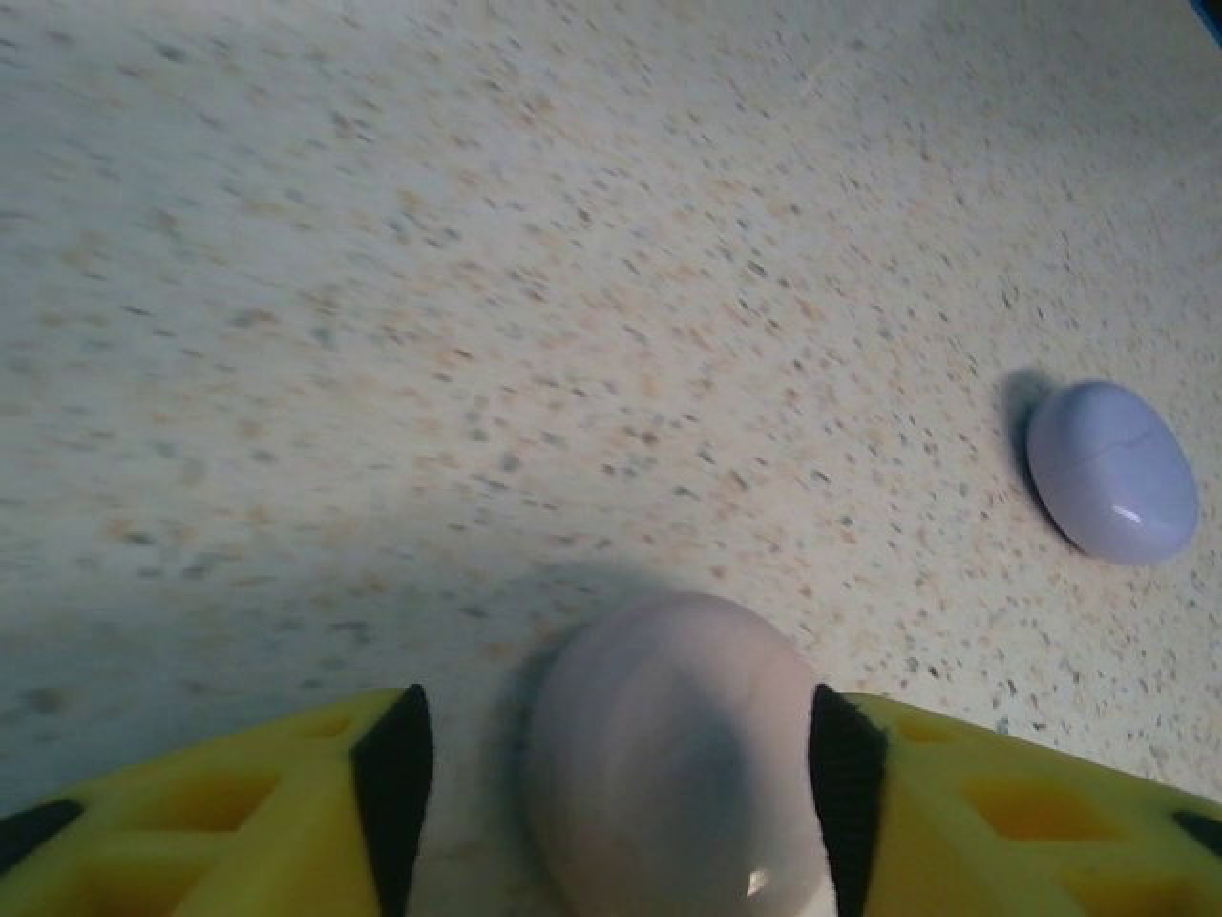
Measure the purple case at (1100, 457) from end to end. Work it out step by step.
Physical size ≈ 4.8 cm
Edges: (1060, 390), (1162, 560)
Size in pixels = √((1162 - 1060)² + (560 - 390)²) = 198 px
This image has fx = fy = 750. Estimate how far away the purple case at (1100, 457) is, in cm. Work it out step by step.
Distance = focal length × physical size / size in pixels = 750 × 4.8 / 198 = 18.2 cm
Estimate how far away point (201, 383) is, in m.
0.107
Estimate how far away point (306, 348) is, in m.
0.117
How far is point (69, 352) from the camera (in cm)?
10.1
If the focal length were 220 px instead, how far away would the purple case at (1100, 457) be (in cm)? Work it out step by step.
Distance = focal length × physical size / size in pixels = 220 × 4.8 / 198 = 5.3 cm
